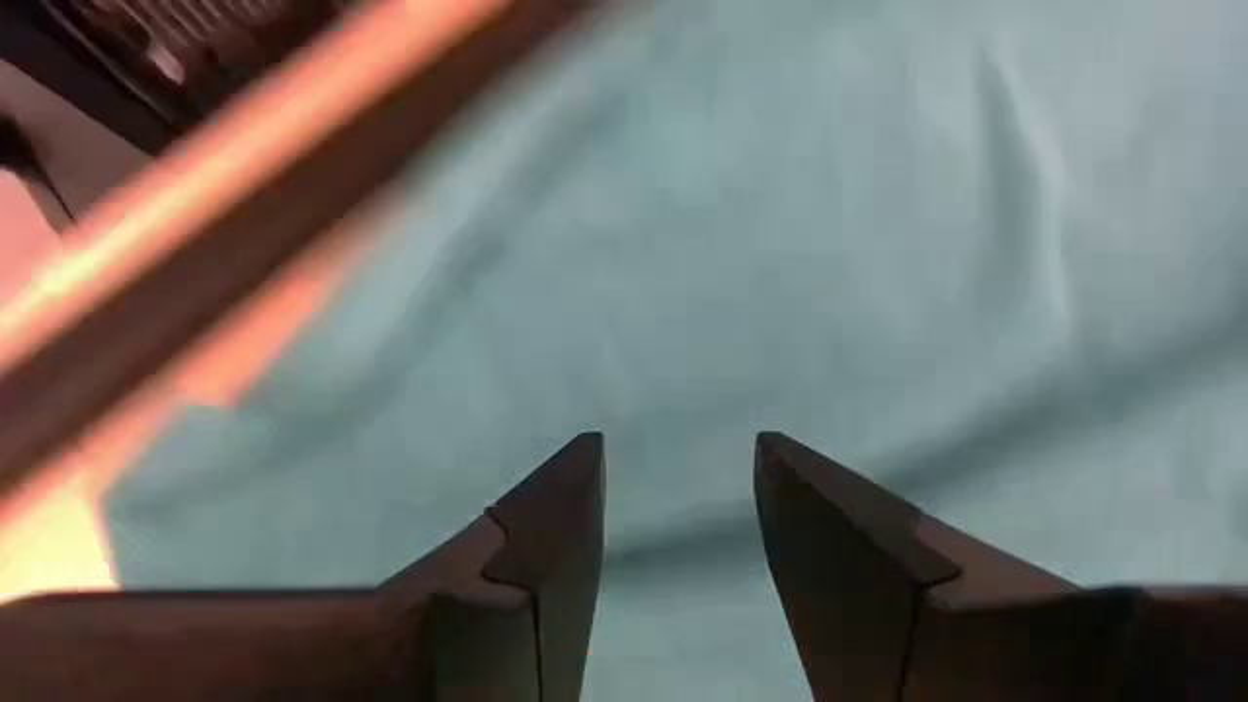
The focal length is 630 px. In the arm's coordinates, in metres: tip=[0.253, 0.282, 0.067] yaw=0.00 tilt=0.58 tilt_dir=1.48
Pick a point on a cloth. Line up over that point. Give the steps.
Cloth: pixel (679, 468)
Spot straight below the gripper: (654, 481)
Error right in the picture ≈ 0.007 m
Error up in the picture ≈ 0.004 m
Picture right, in the arm's axes = (cos(yaw), sin(yaw)) = (cos(0.00), sin(0.00)) = (1.000, 0.000)
Picture up, in the arm's axes = (-sin(yaw), cos(yaw)) = (0.000, 1.000)
Move = error right * picture right + error up * picture up = 0.007 * (1.000, 0.000) + 0.004 * (0.000, 1.000) = (0.007, 0.004) m
Target = tip + move = (0.253, 0.282) + (0.007, 0.004) = (0.260, 0.286) m
Length of the move = sqrt(0.007^2 + 0.004^2) = 0.008 m
Lined up already (within 0.02 m)? 0.008 < 0.02, so yes
